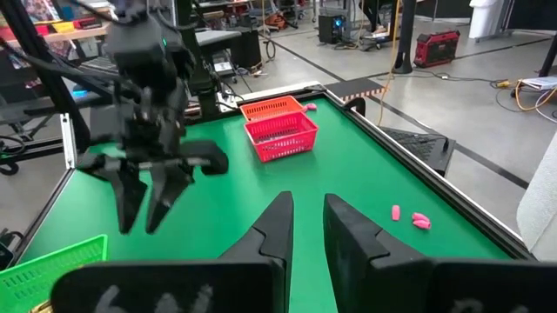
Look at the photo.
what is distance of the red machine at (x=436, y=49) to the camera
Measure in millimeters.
Seen from the camera, the red machine at (x=436, y=49) lies at a depth of 3398 mm.

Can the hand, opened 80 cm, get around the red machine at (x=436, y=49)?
Yes.

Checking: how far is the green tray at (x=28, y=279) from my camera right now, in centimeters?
The range from the camera to the green tray at (x=28, y=279) is 39.4 cm.

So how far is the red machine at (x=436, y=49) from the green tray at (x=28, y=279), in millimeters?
The estimated distance from the green tray at (x=28, y=279) to the red machine at (x=436, y=49) is 4028 mm.

